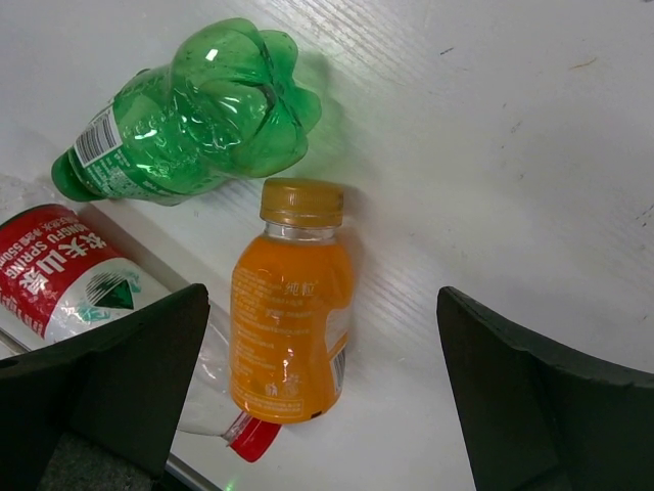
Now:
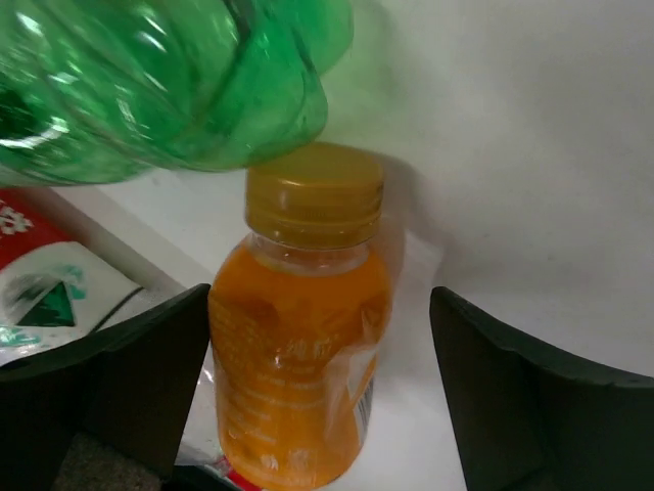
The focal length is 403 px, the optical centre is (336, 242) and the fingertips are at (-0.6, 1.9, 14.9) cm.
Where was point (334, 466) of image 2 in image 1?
[316, 399]
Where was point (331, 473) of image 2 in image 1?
[314, 405]
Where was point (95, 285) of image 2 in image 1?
[146, 286]
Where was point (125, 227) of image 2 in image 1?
[167, 250]
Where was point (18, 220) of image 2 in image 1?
[98, 241]
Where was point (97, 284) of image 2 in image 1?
[147, 285]
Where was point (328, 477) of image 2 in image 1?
[312, 408]
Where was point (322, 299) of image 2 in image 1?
[307, 258]
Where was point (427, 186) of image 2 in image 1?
[372, 203]
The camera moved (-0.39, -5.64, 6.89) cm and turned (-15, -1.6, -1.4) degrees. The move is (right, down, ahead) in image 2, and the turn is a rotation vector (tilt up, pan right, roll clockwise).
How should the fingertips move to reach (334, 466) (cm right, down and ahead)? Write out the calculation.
In image 1: (316, 399)
Lens distortion: small
Corrected for the turn = (316, 399) rotated by (15, 1.6, 1.4) degrees = (326, 286)
Parallax in y = 286 − 466 = -180 px
Pixels from centre = 286 − 242 = 44 px
Depth = (focal length × move down − pixels from centre × move ahead) / parallax = (403 × (-5.64) − 44 × 6.89) / (-180) = (-2272.92 − 303.16) / (-180) = -2576.08 / (-180) = 14.3 cm
Right of the camera ≈ -0.1 cm
Down from the camera ≈ 8.1 cm
From the fingertips = (right, down, depth) − fingertips = (-0.1, 8.1, 14.3) − (-0.6, 1.9, 14.9) = (0.5, 6.2, -0.6) cm
Would the fingertips close on that exact spot? no
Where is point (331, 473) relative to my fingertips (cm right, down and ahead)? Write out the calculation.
In image 1: (314, 405)
Lens distortion: small
Corrected for the turn = (314, 405) rotated by (15, 1.6, 1.4) degrees = (324, 291)
Parallax in y = 291 − 473 = -182 px
Pixels from centre = 291 − 242 = 49 px
Depth = (focal length × move down − pixels from centre × move ahead) / parallax = (403 × (-5.64) − 49 × 6.89) / (-182) = (-2272.92 − 337.61) / (-182) = -2610.53 / (-182) = 14.3 cm
Right of the camera = (x − centre x) × depth / focal length = (331 − 336) × 14.3 / 403 = -0.2 cm
Down from the camera = (y − centre y) × depth / focal length = (473 − 242) × 14.3 / 403 = 8.2 cm
From the fingertips = (right, down, depth) − fingertips = (-0.2, 8.2, 14.3) − (-0.6, 1.9, 14.9) = (0.4, 6.3, -0.6) cm
Would the fingertips close on that exact spot? no
